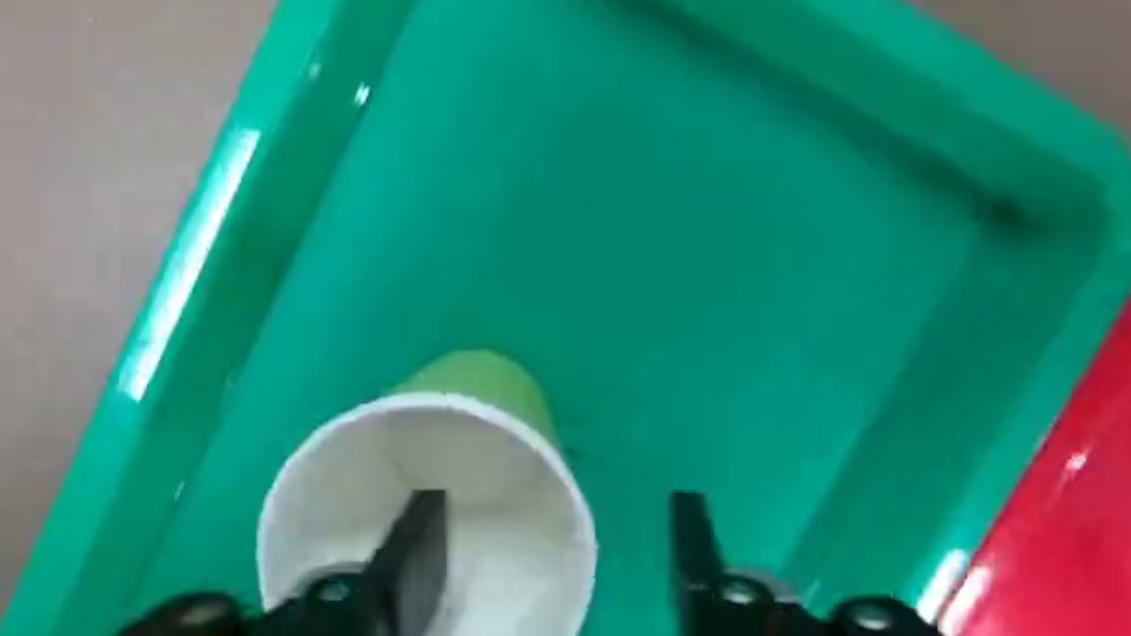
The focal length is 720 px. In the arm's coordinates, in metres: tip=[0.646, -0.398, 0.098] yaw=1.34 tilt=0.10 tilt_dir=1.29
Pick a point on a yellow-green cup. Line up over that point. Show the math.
Yellow-green cup: pixel (495, 477)
Where the gripper would land: (559, 513)
Error right in the image ≈ -0.017 m
Error up in the image ≈ -0.011 m (as if seen from straight overhead; perspective puts the point's pixel above the landing spot)
Image right, in the arm's axes = (cos(yaw), sin(yaw)) = (cos(1.34), sin(1.34)) = (0.229, 0.973)
Image up, in the arm's axes = (-sin(yaw), cos(yaw)) = (-0.973, 0.229)
Move = error right × image right + error up × image up = -0.017 × (0.229, 0.973) + (-0.011) × (-0.973, 0.229) = (0.007, -0.019) m
Goal = tip + move = (0.646, -0.398) + (0.007, -0.019) = (0.653, -0.417) m
Length of the move = √(0.007² + (-0.019)²) = 0.02025 m
Lined up before the move (within 0.02 m)? 0.02025 ≥ 0.02, so no
